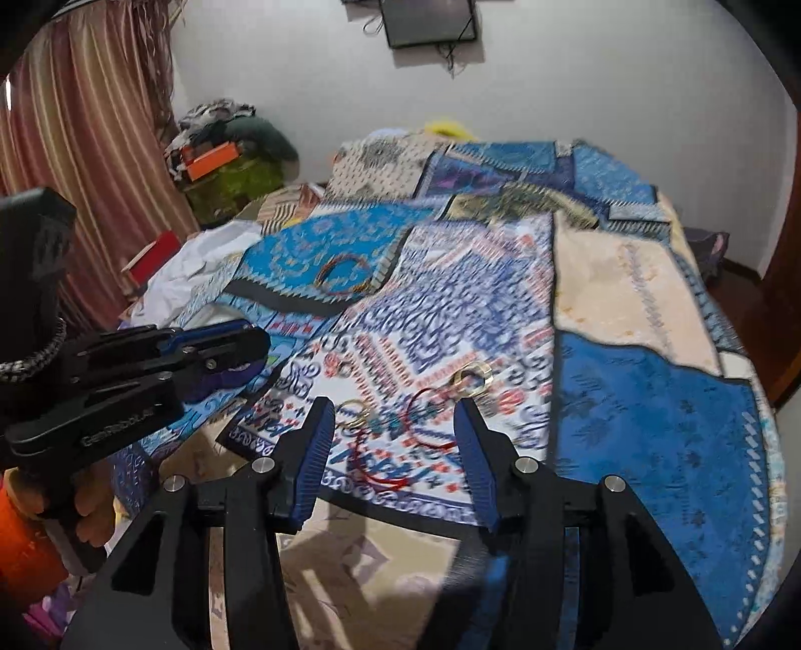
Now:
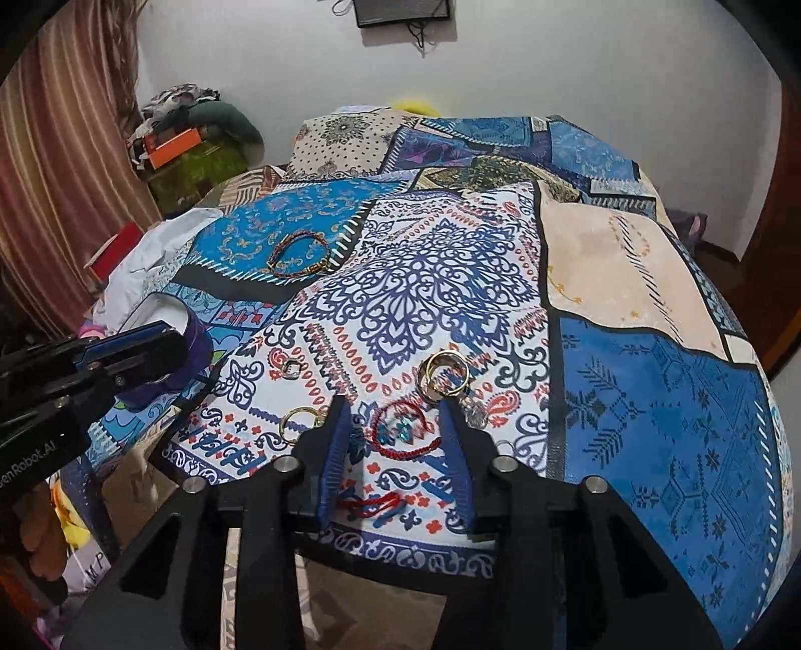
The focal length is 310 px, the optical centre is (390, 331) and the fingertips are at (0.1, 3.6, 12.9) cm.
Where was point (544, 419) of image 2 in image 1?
[546, 411]
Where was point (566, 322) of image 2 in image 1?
[567, 337]
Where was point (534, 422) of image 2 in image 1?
[537, 413]
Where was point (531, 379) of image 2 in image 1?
[536, 380]
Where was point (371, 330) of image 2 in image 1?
[409, 339]
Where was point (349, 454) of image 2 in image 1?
[388, 432]
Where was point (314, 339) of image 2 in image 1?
[363, 347]
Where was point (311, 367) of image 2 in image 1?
[361, 368]
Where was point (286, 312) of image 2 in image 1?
[337, 325]
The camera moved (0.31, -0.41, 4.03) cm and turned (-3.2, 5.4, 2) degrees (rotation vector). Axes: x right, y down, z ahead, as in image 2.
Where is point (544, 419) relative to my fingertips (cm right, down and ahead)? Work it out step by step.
Match in image 1: (546, 411)
Lens distortion: noticeable, but triangulation still works here
Corrected for the turn = (546, 411) rotated by (3.2, -5.4, -2) degrees = (512, 385)
Disparity in y = 385 - 419 = -34 px
Pixels from centre = 385 - 331 = 54 px
Depth = (focal length × move down - pixels from centre × move ahead) / disparity = (310 × (-0.41) - 54 × 4.03) / (-34) = (-127.1 - 217.62) / (-34) = -344.72 / (-34) = 10.1 cm
Right of the camera ≈ 5.7 cm
Down from the camera ≈ 3.3 cm
From the fingertips = (right, down, depth) - fingertips = (5.7, 3.3, 10.1) - (0.1, 3.6, 12.9) = (5.6, -0.3, -2.8) cm
Between the fingers? no
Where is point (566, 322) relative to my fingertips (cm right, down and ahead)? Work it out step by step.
Match in image 1: (567, 337)
Lens distortion: too large to triangulate
Depth by eye ≈ 14.0 cm
Right of the camera ≈ 9.0 cm
Down from the camera ≈ -0.5 cm
From the fingertips = (right, down, depth) - fingertips = (9.0, -0.5, 14.0) - (0.1, 3.6, 12.9) = (8.9, -4.1, 1.1) cm
Between the fingers? no
